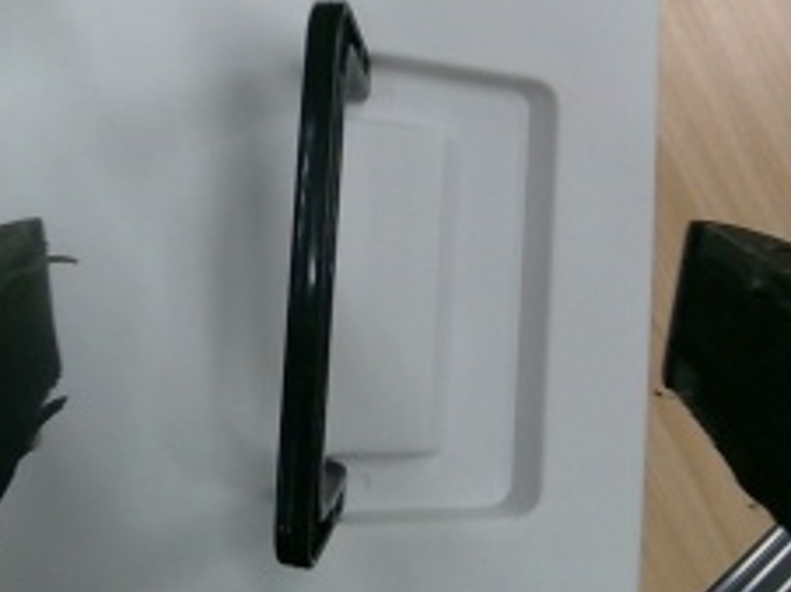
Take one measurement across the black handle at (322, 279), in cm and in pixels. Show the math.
Physical size ≈ 9.9 cm
Edges: (306, 566), (339, 0)
Size in pixels = √((339 - 306)² + (566 - 0)²) = 567 px
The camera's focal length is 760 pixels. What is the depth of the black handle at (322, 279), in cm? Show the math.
Distance = focal length · physical size / size in pixels = 760 · 9.9 / 567 = 13.3 cm
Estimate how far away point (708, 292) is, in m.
0.086
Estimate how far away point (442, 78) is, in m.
0.192
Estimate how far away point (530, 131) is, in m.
0.201
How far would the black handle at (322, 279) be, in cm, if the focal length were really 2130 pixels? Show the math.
Distance = focal length · physical size / size in pixels = 2130 · 9.9 / 567 = 37.2 cm
